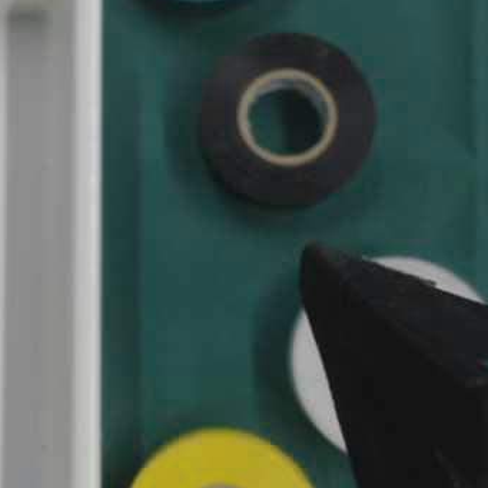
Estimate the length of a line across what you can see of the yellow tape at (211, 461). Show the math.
Physical size ≈ 6.6 cm
Edges: (132, 485), (311, 485)
Apparent size = 311 − 132 = 179 px
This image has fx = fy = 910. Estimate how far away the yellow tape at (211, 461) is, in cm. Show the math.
Depth = focal length × physical size ÷ apparent size = 910 × 6.6 ÷ 179 = 33.6 cm
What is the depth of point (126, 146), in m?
0.373
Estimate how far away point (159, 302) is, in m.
0.364
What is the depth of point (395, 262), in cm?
34.4
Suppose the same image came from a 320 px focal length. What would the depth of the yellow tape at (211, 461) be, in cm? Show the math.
Depth = focal length × physical size ÷ apparent size = 320 × 6.6 ÷ 179 = 11.8 cm
